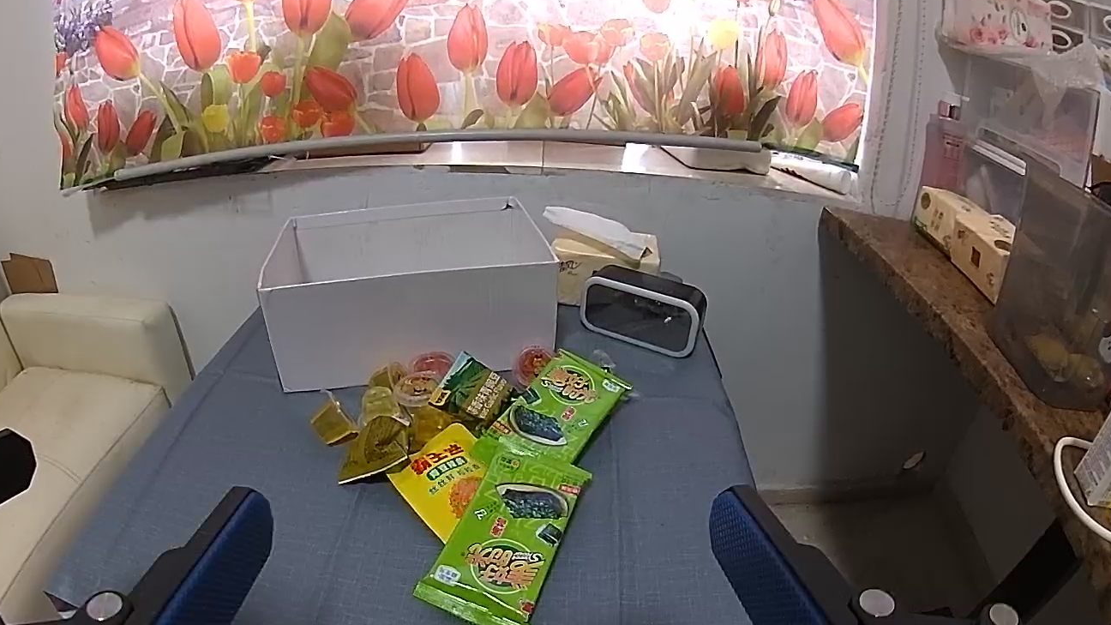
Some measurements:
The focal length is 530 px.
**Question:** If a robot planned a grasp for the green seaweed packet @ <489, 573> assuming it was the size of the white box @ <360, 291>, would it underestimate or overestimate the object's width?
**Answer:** overestimate

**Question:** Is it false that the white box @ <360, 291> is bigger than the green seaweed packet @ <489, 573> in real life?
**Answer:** no

